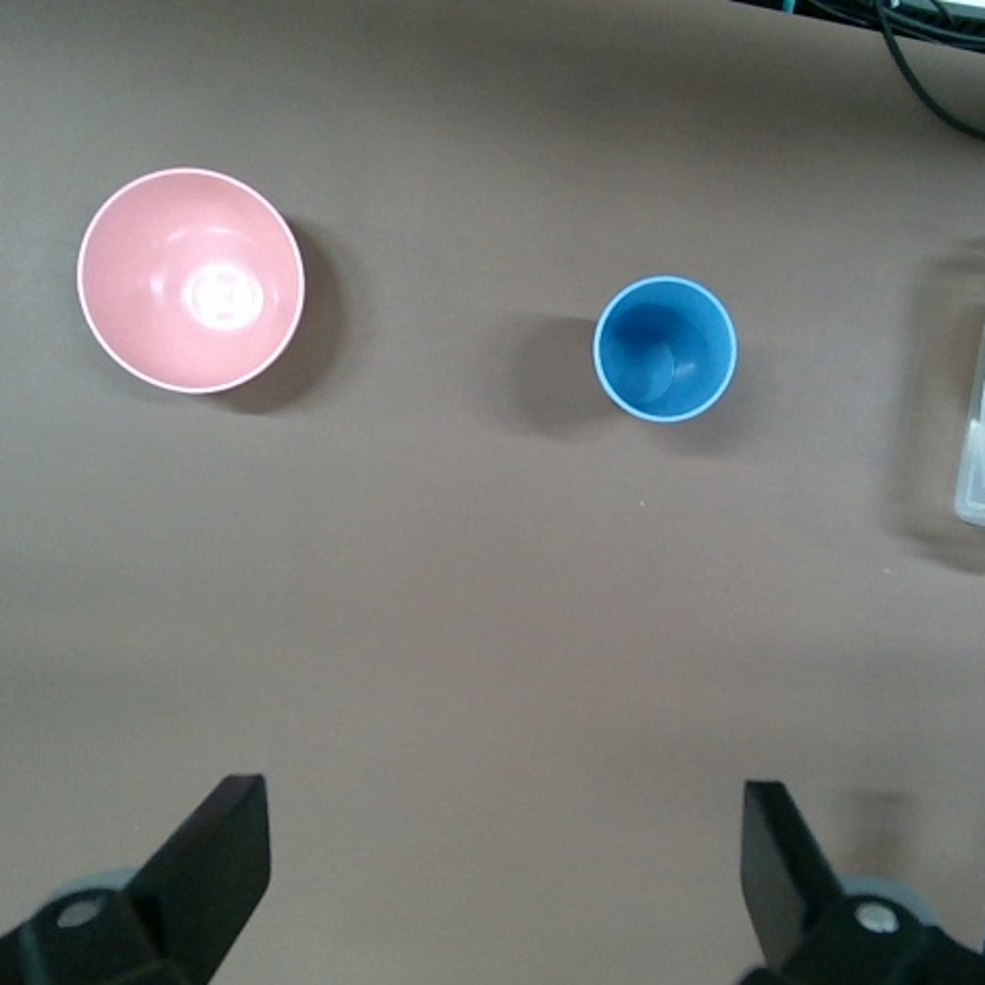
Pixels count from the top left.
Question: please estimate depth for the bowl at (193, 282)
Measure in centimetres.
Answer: The bowl at (193, 282) sits about 53.5 cm away.

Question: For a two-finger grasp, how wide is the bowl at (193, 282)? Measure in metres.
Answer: Roughly 0.136 m.

